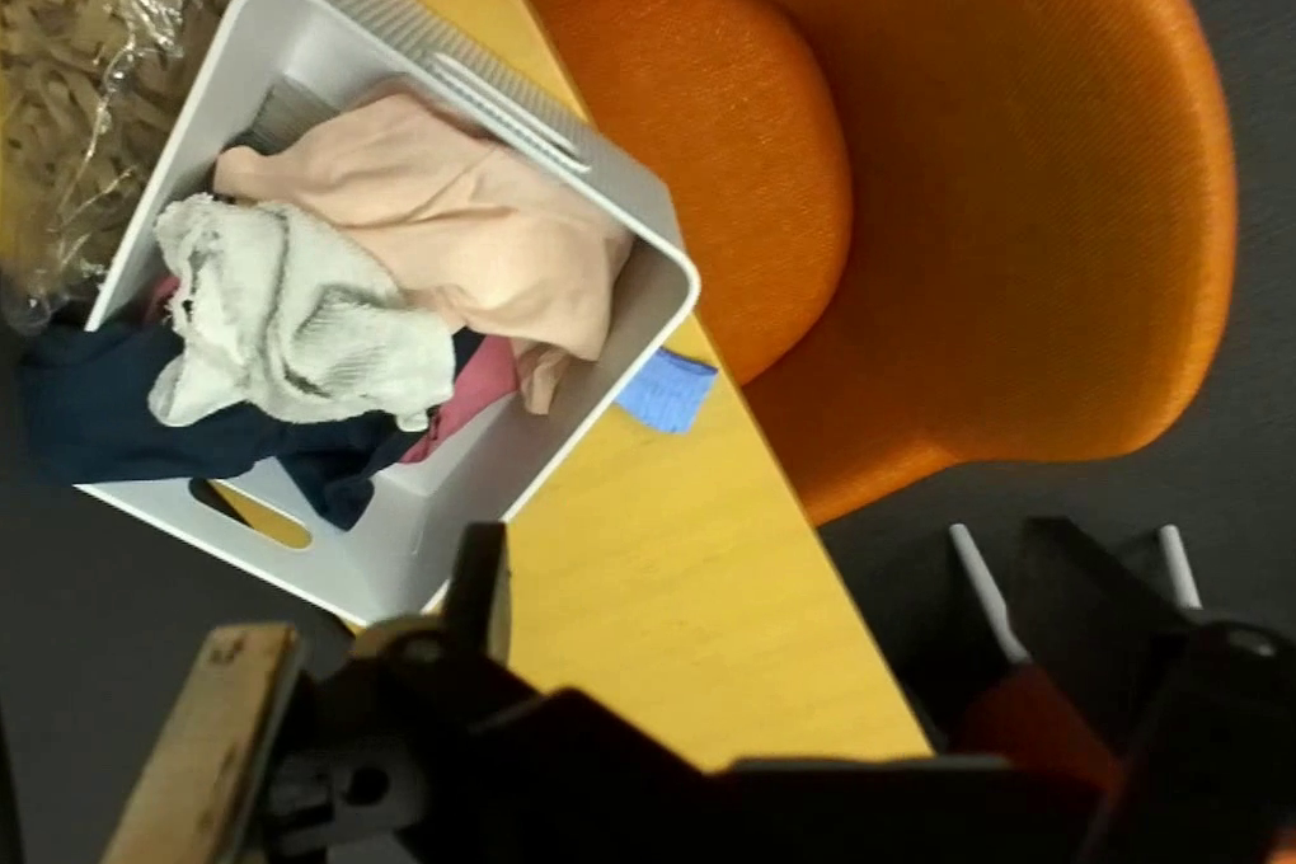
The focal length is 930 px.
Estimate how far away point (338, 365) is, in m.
0.582
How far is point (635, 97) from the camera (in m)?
0.924
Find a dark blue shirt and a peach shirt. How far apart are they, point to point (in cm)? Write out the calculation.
Dark blue shirt: at (116, 405), depth ≈ 60.8 cm
Peach shirt: at (498, 242), depth ≈ 60.2 cm
Difference in the image plane ≈ 27.1 cm
Depth difference = 60.8 - 60.2 = 0.6 cm
Total distance = sqrt(difference in the image plane^2 + depth difference^2) = sqrt(27.1^2 + 0.6^2) = 27.1 cm
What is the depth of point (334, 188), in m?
0.595
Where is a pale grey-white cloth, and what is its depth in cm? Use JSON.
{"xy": [309, 318], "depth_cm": 58.2}
